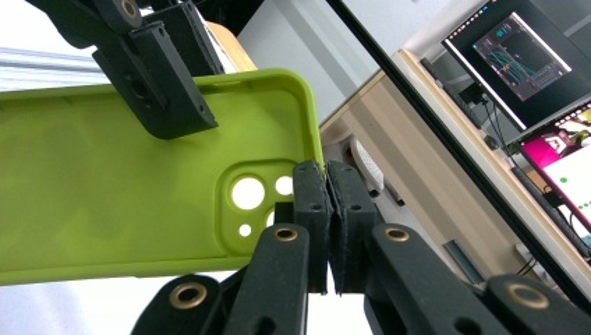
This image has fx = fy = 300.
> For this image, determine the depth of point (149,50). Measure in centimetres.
It's roughly 9.5 cm from the lens.
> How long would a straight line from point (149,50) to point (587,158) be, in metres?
Looks like 1.795 m.
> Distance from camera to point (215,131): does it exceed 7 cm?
Yes.
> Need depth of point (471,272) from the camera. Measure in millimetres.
Around 1338 mm.
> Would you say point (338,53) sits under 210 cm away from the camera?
Yes.
